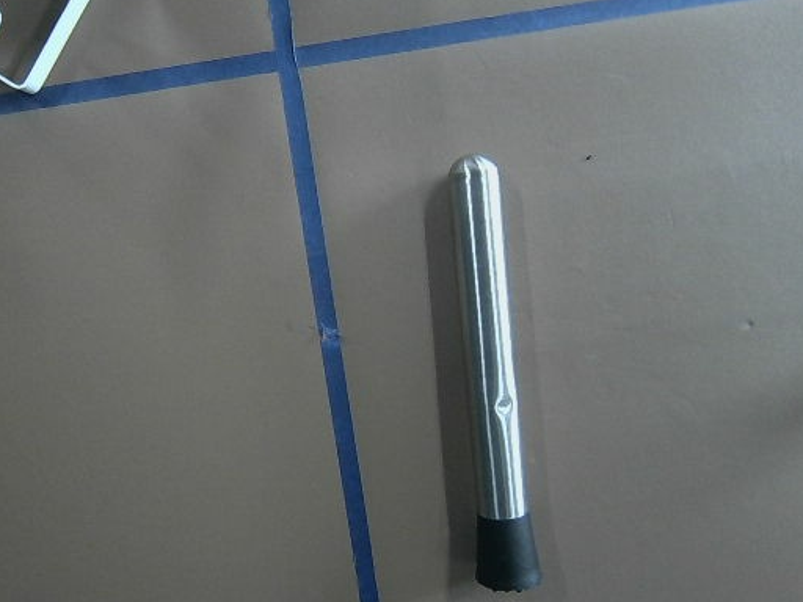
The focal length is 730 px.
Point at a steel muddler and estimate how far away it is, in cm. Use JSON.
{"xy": [494, 378], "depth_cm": 34.5}
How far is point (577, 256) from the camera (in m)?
0.355
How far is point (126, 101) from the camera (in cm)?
34.8
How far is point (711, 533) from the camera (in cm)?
37.0
